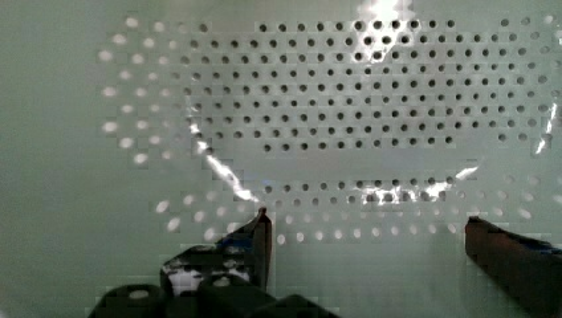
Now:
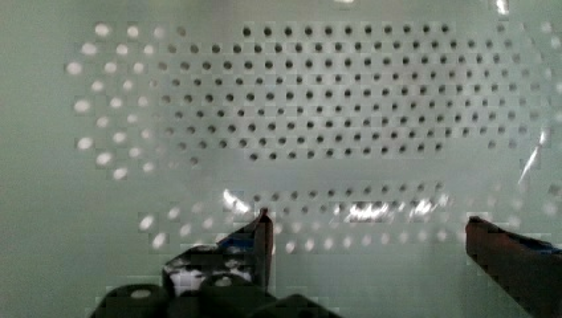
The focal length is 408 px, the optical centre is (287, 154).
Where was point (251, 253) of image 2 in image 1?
on the gripper
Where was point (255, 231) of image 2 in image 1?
on the gripper
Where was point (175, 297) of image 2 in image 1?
on the gripper
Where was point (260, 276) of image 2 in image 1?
on the gripper
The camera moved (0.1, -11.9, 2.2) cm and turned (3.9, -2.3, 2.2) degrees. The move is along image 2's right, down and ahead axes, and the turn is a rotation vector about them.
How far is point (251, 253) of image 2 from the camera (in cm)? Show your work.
In image 1: it moves with the camera, so can't triangulate
Depth ≈ 12.1 cm
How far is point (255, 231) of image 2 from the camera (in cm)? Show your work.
In image 1: it moves with the camera, so can't triangulate
Depth ≈ 13.9 cm
